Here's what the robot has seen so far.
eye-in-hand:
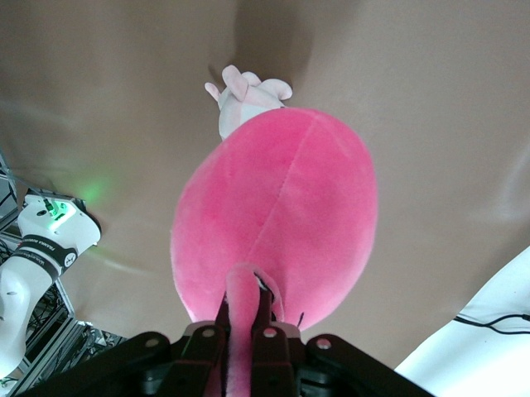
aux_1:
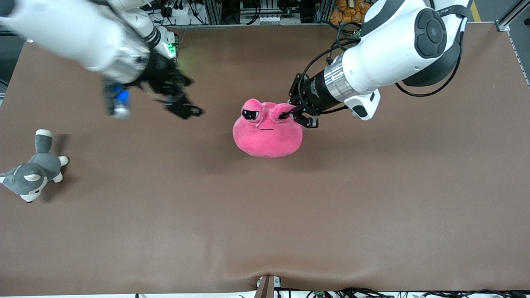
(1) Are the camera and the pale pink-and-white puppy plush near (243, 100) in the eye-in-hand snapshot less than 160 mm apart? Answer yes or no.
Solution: no
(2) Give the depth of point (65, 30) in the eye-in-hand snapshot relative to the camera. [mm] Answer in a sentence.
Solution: The camera is 540 mm from point (65, 30) in the eye-in-hand snapshot.
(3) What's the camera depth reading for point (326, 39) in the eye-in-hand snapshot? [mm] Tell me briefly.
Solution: Roughly 451 mm.
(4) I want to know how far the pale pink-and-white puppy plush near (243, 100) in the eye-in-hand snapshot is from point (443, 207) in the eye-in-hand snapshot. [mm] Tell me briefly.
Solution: About 425 mm apart.
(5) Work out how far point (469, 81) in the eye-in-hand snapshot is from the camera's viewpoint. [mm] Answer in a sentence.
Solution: That's 444 mm.
